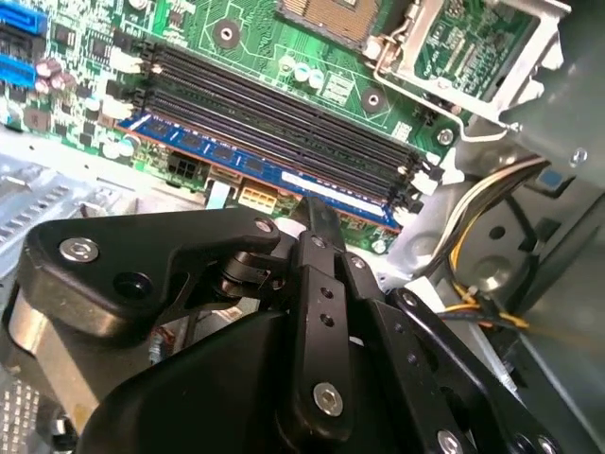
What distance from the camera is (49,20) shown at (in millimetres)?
162

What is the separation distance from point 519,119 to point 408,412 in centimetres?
14.7

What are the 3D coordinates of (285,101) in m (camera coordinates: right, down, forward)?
(-0.008, -0.060, 0.178)

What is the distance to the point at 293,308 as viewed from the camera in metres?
0.087

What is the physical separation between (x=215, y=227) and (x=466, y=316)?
0.160m

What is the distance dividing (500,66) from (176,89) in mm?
154

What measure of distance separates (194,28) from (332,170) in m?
0.092

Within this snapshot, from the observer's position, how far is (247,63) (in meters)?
0.174

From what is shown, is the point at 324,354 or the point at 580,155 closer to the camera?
the point at 324,354

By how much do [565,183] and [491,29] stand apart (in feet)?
0.351

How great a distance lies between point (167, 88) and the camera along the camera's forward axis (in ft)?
0.566

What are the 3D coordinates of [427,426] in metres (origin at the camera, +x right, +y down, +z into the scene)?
(0.023, 0.036, 0.067)

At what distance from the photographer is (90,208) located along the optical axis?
189mm

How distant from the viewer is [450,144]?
19.6 cm

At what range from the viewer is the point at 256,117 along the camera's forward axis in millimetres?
182

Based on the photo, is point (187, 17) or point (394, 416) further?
point (187, 17)

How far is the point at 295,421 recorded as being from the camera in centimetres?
5.9

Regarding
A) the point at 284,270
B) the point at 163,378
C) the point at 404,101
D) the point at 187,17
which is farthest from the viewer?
the point at 404,101

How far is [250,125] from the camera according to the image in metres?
0.184

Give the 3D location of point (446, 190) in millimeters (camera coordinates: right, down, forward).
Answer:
(85, -21, 219)

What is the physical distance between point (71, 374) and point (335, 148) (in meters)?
0.156

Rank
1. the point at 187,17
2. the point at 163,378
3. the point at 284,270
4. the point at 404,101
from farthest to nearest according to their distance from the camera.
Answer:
the point at 404,101 > the point at 187,17 > the point at 284,270 > the point at 163,378

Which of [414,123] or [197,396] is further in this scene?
[414,123]
